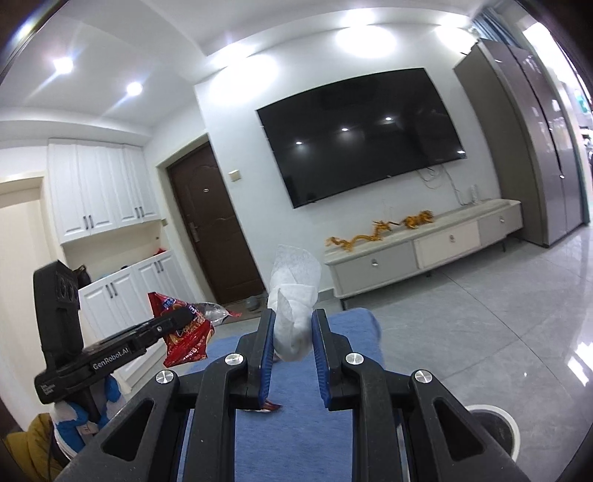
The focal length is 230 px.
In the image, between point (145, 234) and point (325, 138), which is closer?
point (325, 138)

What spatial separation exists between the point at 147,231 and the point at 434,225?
2.906 meters

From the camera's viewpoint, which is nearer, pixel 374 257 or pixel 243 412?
pixel 243 412

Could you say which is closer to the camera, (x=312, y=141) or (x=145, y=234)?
(x=312, y=141)

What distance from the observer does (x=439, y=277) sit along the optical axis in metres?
1.474

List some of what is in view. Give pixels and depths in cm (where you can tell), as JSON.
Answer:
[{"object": "dark foil wrapper", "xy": [268, 407]}, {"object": "crumpled white tissue", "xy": [294, 293], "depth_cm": 13.2}]

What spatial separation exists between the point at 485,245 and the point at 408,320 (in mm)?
965

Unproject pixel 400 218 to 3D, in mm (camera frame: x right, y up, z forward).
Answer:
(858, 313, 1658)

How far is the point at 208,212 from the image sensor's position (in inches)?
100.58

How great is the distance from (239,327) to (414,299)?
154.2cm

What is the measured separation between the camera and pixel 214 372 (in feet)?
0.224

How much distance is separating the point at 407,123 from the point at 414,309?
1388mm

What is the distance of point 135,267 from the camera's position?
6.133ft

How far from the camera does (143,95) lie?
149.9 cm

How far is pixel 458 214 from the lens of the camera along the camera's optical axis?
4.703 ft

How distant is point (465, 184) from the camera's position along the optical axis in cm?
148.2

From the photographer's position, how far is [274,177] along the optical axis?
173.5 cm

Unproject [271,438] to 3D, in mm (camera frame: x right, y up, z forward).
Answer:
(-38, -323, 315)
